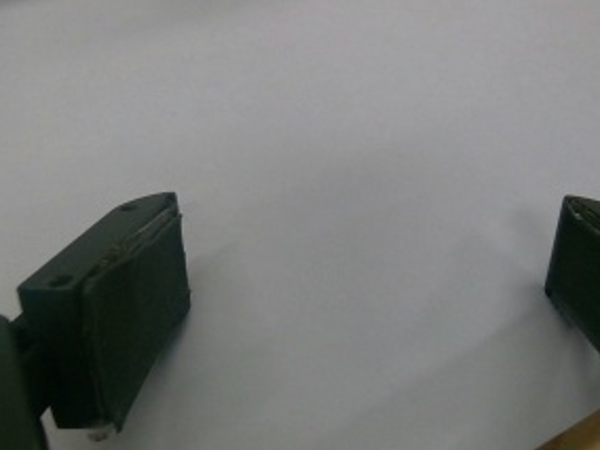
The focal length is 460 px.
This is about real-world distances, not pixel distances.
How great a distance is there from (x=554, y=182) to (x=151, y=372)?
0.107 m

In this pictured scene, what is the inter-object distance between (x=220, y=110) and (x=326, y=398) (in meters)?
0.087

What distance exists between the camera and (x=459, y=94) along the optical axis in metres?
0.136

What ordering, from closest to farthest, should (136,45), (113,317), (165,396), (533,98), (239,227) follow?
(113,317) < (165,396) < (239,227) < (533,98) < (136,45)

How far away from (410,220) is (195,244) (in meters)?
0.052

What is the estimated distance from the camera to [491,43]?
0.493ft

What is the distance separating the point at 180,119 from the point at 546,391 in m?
0.115

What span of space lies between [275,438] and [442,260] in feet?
0.172

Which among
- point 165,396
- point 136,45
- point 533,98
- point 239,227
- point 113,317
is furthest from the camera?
point 136,45

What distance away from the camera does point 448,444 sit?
8.2cm

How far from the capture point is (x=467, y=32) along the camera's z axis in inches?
6.07

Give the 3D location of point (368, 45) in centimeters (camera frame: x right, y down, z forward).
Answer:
(2.3, -6.0, 15.2)

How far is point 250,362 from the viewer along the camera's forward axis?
0.093 m

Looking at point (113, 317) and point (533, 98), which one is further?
point (533, 98)

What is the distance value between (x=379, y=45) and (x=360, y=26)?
0.041 feet

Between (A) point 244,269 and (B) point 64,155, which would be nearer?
(A) point 244,269

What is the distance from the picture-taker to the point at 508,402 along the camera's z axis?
0.280 ft

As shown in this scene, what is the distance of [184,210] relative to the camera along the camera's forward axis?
117 mm

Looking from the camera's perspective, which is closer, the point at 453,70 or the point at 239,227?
the point at 239,227

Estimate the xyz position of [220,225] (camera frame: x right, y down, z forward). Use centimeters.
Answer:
(-1.9, 0.0, 11.3)

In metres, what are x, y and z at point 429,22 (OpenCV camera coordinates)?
(0.046, -0.071, 0.158)

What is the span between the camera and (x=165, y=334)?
0.085 meters

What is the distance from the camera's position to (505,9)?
0.161 meters
